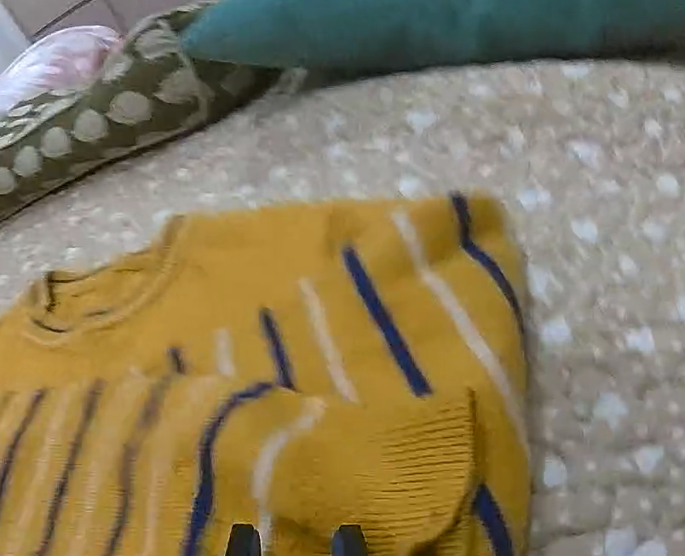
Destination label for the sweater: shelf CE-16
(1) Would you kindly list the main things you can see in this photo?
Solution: I can see a mustard-yellow striped sweater, a beige bedspread with a pale pattern, a teal cushion-like item, an olive-green patterned item, something pink and white, and two dark gripper tips.
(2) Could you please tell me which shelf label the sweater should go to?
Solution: The sweater should go to shelf CE-16.
(3) The sweater located at 147,431 is how far from the camera?
Solution: Looks like 16.5cm.
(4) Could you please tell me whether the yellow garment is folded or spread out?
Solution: The yellow garment is folded.
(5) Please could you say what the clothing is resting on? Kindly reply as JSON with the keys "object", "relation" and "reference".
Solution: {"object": "yellow striped sweater", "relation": "on", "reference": "beige patterned cover"}
(6) Depth to the spot at 230,75, please.
Solution: Roughly 43.3cm from the viewpoint.
(7) Please tell me the depth of the spot at 312,211 as seen from the camera.
Solution: Roughly 24.5cm.
